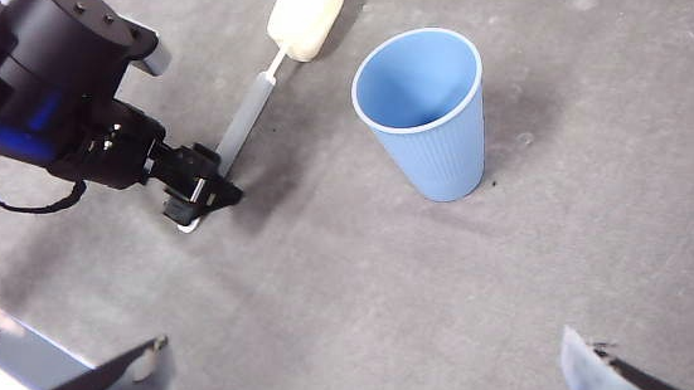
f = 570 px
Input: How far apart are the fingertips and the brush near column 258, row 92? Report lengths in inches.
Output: roughly 17.4 inches
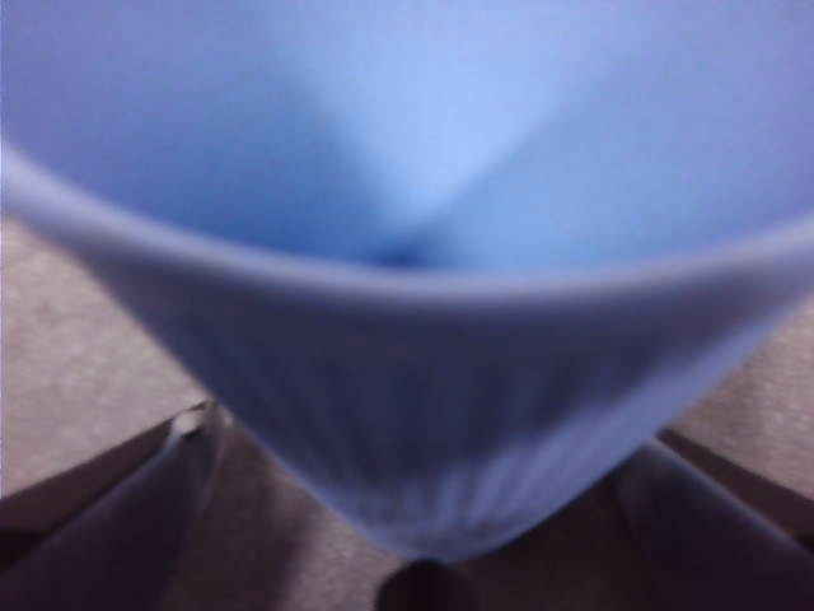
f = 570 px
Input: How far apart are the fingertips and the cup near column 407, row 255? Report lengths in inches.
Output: roughly 1.6 inches
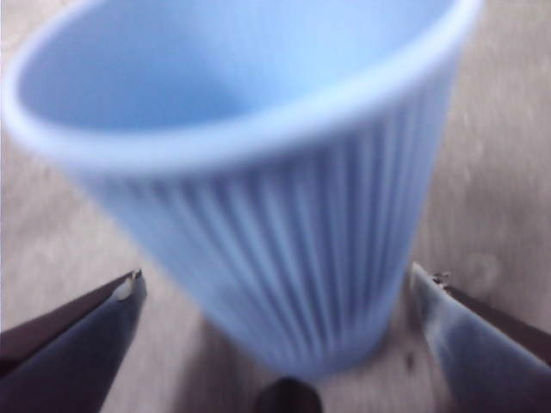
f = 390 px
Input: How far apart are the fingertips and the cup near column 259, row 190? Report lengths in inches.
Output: roughly 3.4 inches
